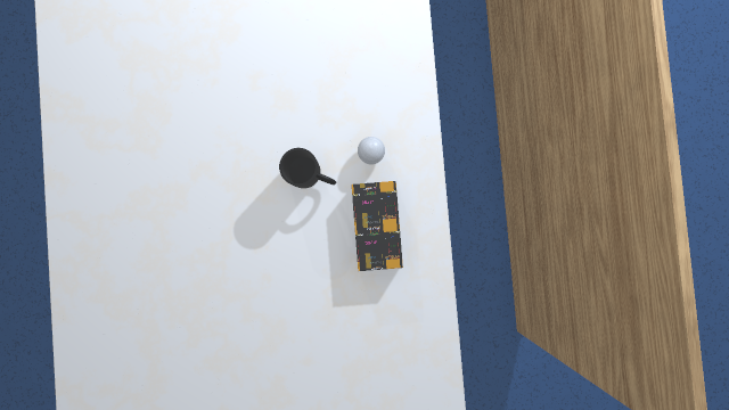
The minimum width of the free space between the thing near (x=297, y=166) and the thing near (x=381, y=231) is 3 centimetres.
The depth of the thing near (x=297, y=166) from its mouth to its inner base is 8 centimetres.
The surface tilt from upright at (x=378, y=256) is 90 deg.
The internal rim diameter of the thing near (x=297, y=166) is 6 centimetres.
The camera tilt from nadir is 3 deg.
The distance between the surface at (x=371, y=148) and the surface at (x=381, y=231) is 17 centimetres.
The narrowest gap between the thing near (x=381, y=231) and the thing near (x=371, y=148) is 4 centimetres.
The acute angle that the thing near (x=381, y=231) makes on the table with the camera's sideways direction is 85 deg.
